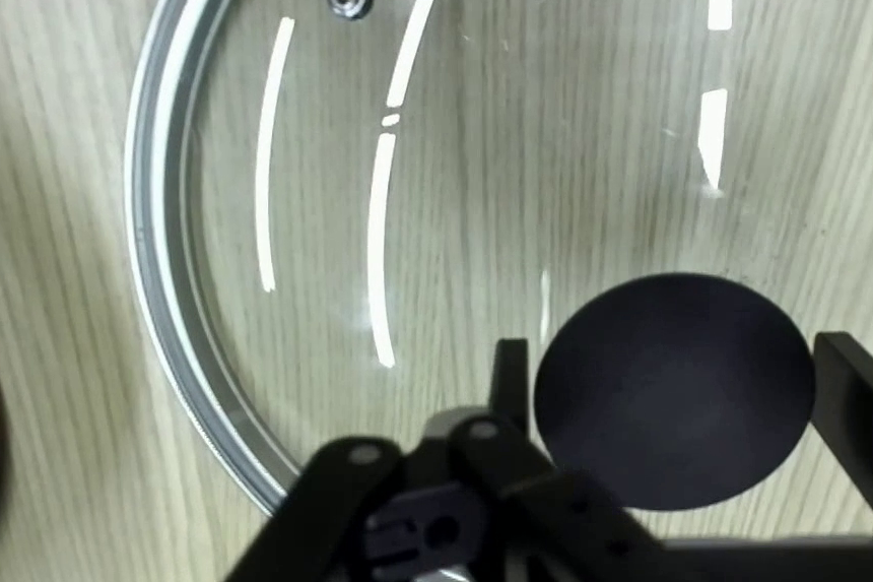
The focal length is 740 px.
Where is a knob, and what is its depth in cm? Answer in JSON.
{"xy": [675, 395], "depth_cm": 15.2}
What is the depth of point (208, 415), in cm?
22.5
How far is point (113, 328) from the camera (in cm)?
22.7
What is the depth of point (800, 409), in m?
0.15
